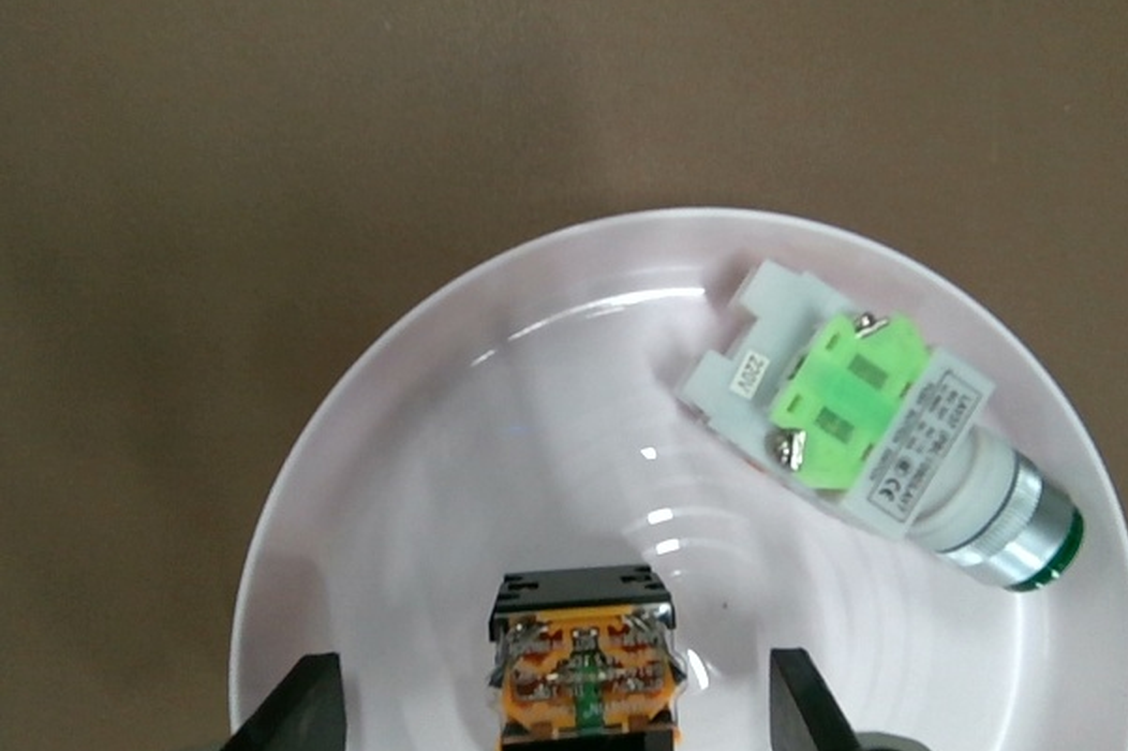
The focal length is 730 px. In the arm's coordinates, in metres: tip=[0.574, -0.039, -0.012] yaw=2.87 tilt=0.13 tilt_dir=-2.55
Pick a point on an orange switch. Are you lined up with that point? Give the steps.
Orange switch: pixel (583, 695)
Going straight down, the gripper lands at: (556, 663)
Error right in the picture ≈ 0.003 m
Error up in the picture ≈ 0.006 m (as if seen from straight overhead; perspective puts the point's pixel below the landing spot)
Picture right, in the arm's axes = (cos(yaw), sin(yaw)) = (cos(2.87), sin(2.87)) = (-0.963, 0.268)
Picture up, in the arm's axes = (-sin(yaw), cos(yaw)) = (-0.268, -0.963)
Move = error right · picture right + error up · picture up = 0.003 · (-0.963, 0.268) + 0.006 · (-0.268, -0.963) = (-0.004, -0.005) m
Target = tip + move = (0.574, -0.039) + (-0.004, -0.005) = (0.570, -0.044) m
Length of the move = √((-0.004)² + (-0.005)²) = 0.006 m
Lined up (within 0.02 m)? 0.006 < 0.02, so yes
